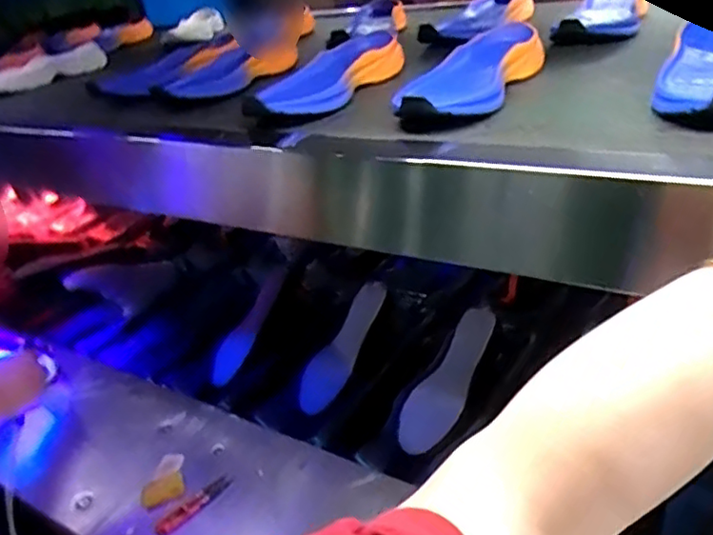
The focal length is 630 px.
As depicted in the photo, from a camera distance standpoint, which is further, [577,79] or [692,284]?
[577,79]

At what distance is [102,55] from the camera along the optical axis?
4.444 feet

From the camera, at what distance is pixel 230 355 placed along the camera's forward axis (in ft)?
3.803

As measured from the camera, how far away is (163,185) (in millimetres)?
1069

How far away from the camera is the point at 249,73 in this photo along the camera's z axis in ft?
2.996

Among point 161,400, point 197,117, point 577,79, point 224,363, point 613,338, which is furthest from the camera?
point 224,363

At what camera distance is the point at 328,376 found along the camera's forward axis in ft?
3.394

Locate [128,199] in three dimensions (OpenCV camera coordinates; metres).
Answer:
(-0.383, -0.115, 1.090)

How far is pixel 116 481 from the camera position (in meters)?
0.938

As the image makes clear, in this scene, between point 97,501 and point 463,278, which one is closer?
point 97,501

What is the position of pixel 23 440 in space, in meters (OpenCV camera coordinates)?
(-0.506, 0.263, 0.998)

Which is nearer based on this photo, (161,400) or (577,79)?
(577,79)

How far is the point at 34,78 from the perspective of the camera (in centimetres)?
129.3

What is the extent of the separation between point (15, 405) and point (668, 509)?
2.968ft

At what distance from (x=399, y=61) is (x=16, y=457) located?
80.1 centimetres

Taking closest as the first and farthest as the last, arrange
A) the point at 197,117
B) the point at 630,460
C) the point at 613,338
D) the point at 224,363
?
the point at 630,460
the point at 613,338
the point at 197,117
the point at 224,363

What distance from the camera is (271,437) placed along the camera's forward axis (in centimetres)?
91.3

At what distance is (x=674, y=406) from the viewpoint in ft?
0.774

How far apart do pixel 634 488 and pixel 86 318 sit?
1.307m

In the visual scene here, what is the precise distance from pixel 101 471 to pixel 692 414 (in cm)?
91.0

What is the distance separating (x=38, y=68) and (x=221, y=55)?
0.529 metres

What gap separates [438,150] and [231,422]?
1.836 feet

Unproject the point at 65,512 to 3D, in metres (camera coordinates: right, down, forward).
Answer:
(-0.392, 0.332, 0.882)
